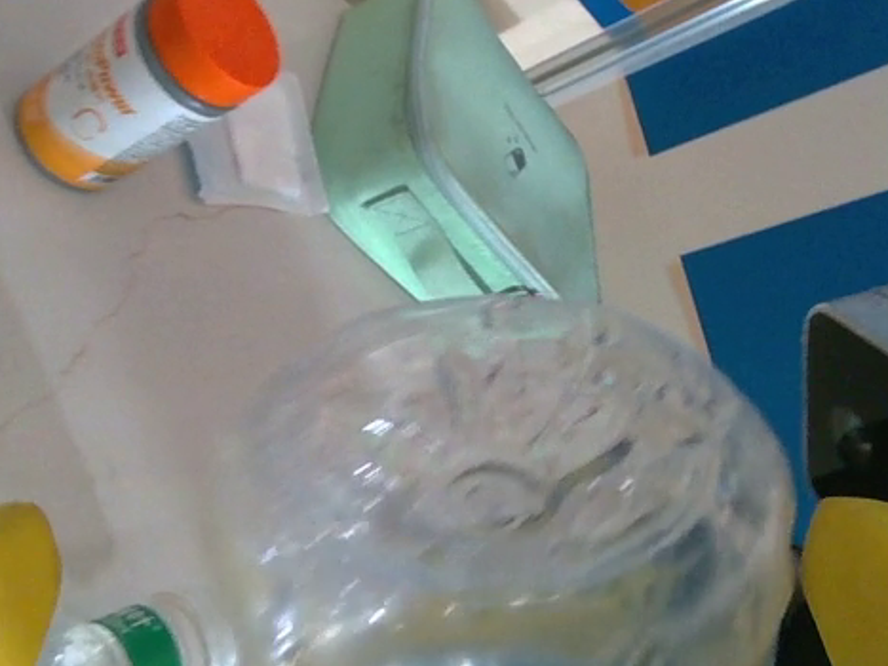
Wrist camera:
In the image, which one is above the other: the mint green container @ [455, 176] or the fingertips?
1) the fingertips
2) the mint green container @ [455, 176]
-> 2)
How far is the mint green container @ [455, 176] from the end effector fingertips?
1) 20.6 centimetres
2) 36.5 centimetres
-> 2)
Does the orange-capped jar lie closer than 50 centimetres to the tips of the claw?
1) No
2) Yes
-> 2)
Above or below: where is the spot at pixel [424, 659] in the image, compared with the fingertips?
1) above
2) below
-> 2)
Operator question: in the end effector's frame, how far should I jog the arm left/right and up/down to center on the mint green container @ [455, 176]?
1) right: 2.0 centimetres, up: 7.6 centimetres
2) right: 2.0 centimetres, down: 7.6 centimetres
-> 2)
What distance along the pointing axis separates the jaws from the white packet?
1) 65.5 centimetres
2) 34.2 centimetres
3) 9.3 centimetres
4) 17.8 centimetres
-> 2)
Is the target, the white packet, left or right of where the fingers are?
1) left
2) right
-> 1)
